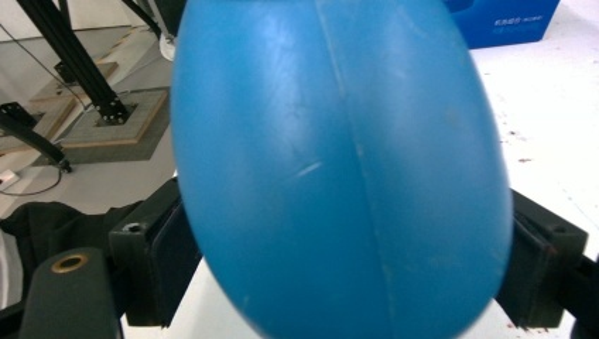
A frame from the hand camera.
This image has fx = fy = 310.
Need the farther of the surface at (x=36, y=247) and the surface at (x=16, y=78) from the camera.
[1] the surface at (x=36, y=247) [2] the surface at (x=16, y=78)
-> 2
Need the farther of the surface at (x=112, y=57) and the surface at (x=60, y=146) from the camera.
[1] the surface at (x=112, y=57) [2] the surface at (x=60, y=146)
-> 1
Need the farther of the surface at (x=93, y=192) and the surface at (x=28, y=154) from the camera.
[1] the surface at (x=28, y=154) [2] the surface at (x=93, y=192)
-> 1
Camera-to-surface at (x=538, y=86) range?
[1] 29 centimetres [2] 13 centimetres [3] 20 centimetres [4] 42 centimetres
-> 1
